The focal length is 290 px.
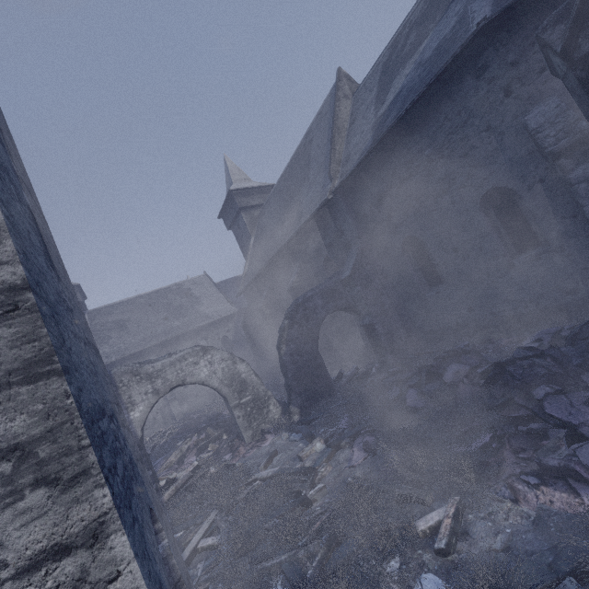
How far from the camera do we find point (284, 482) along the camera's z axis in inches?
226

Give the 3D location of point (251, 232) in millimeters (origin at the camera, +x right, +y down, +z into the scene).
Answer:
(-3567, -5178, 24547)

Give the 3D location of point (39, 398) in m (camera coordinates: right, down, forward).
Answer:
(-1.61, 0.65, 1.85)

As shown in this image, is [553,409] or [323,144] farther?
[323,144]

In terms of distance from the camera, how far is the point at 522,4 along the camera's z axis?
257 inches

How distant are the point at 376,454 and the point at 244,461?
4.88 meters

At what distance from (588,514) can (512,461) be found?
1.22 metres

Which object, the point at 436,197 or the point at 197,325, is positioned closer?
the point at 436,197

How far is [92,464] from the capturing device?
1873 mm

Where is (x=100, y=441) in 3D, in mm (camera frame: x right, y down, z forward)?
(-1461, 1107, 2221)

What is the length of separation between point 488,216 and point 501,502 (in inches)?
284

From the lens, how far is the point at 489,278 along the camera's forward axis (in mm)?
8555

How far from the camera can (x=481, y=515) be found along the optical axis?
360cm

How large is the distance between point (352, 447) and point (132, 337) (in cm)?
2588

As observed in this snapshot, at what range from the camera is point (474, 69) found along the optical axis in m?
7.23

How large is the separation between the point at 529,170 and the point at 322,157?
28.7 ft

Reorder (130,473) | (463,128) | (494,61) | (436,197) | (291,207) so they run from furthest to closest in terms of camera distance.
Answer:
(291,207) → (436,197) → (463,128) → (494,61) → (130,473)

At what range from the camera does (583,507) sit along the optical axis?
312 cm

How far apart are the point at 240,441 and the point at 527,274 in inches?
409

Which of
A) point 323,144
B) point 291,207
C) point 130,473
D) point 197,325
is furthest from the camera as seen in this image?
point 197,325

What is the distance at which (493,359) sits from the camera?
23.3ft

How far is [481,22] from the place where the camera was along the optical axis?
20.8ft

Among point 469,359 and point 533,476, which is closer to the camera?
point 533,476
